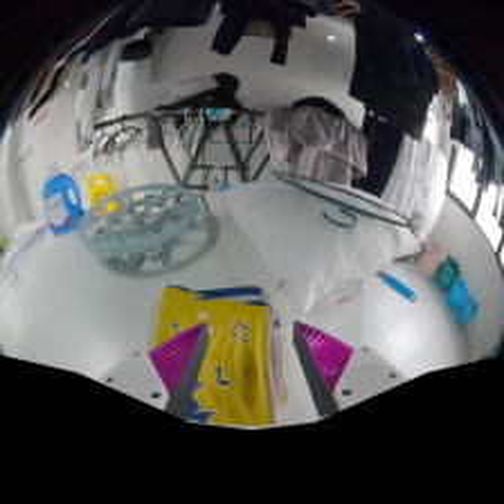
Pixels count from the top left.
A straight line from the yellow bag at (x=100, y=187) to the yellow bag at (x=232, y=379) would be 1.643 m long.
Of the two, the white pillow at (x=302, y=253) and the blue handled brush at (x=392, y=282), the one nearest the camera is the white pillow.
